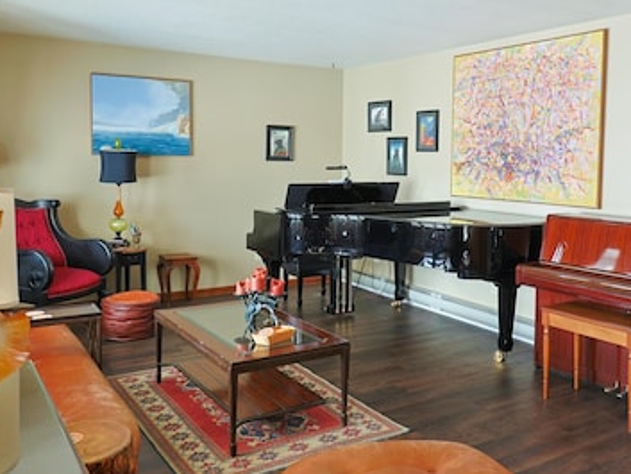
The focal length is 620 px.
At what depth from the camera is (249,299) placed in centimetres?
348

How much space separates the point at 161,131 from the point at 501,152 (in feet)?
10.8

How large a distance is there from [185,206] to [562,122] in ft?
12.3

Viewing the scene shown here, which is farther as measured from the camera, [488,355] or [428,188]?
[428,188]

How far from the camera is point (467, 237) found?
14.0 ft

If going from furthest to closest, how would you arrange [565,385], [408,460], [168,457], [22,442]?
[565,385]
[168,457]
[408,460]
[22,442]

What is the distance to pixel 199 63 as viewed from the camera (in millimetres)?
6304

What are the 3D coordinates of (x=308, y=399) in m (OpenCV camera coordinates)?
(-0.03, 0.84, 3.30)

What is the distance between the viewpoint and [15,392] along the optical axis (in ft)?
5.90

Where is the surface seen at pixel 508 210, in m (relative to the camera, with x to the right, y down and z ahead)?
(1.66, -0.23, 5.15)

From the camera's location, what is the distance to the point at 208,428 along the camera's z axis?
344 cm

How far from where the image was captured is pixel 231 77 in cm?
649

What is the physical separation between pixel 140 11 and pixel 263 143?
98.2 inches

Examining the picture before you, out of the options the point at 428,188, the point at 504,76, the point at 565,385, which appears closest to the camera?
the point at 565,385

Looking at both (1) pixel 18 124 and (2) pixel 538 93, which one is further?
(1) pixel 18 124

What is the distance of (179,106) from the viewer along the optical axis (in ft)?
20.5

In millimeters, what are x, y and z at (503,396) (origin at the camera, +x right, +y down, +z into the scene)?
(1172, 981, 3822)

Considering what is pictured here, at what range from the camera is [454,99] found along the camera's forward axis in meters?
5.55

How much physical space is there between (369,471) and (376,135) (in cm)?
503

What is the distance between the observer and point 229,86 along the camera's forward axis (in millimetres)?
6493

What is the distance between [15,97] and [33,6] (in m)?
1.36

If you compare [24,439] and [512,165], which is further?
[512,165]

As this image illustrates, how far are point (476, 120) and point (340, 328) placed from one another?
7.16ft
